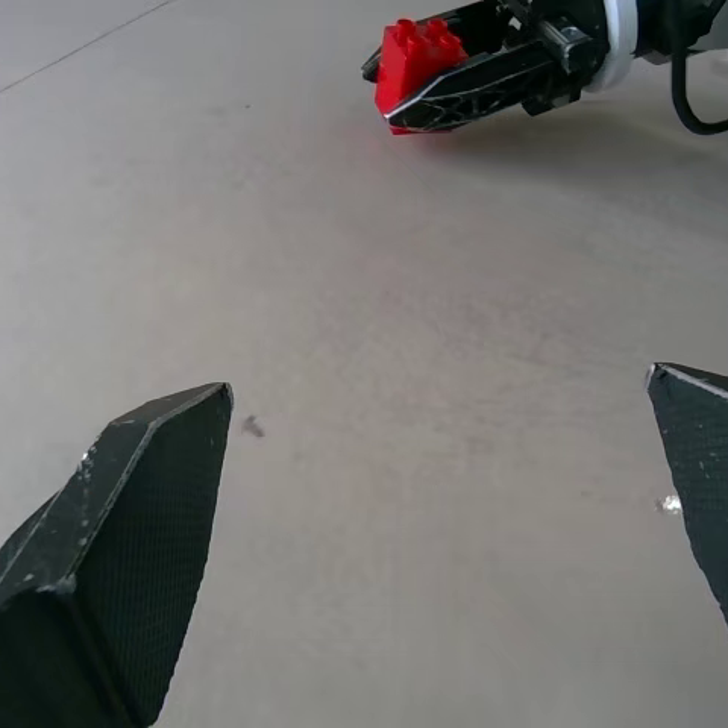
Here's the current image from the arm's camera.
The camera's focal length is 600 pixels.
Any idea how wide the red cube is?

39 mm.

